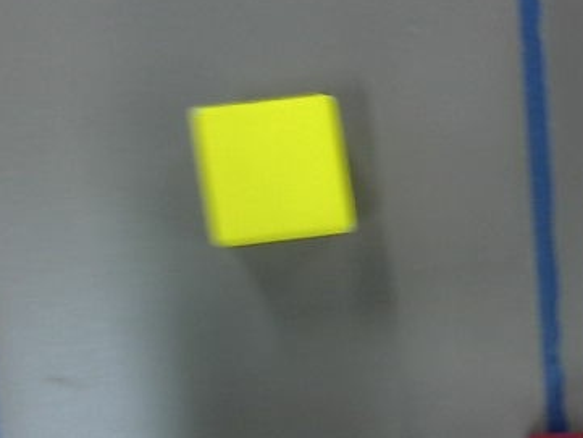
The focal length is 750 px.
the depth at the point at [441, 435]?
317 mm.

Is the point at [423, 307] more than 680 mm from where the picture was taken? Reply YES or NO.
NO.

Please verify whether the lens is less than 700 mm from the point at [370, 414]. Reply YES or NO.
YES.

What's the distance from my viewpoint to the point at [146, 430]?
319 mm.

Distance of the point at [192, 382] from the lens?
318 mm.

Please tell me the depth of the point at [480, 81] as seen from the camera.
316 mm.

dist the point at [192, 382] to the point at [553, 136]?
186 mm.

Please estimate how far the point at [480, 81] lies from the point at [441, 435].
153 mm.

